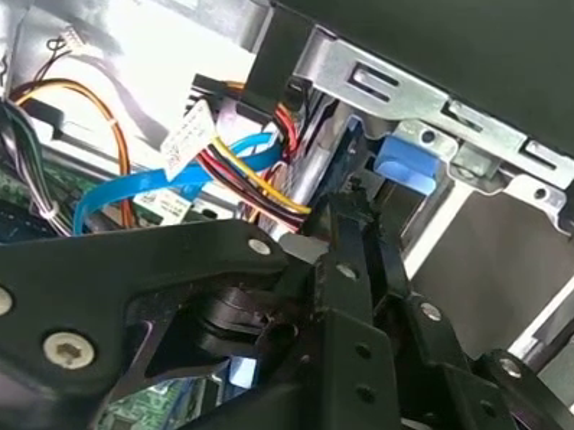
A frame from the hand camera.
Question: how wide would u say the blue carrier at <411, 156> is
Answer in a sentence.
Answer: The span of the blue carrier at <411, 156> from edge to edge is 0.4 inches.

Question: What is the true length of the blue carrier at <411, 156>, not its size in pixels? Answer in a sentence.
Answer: The longest measurement of the blue carrier at <411, 156> is around 0.6 inches.

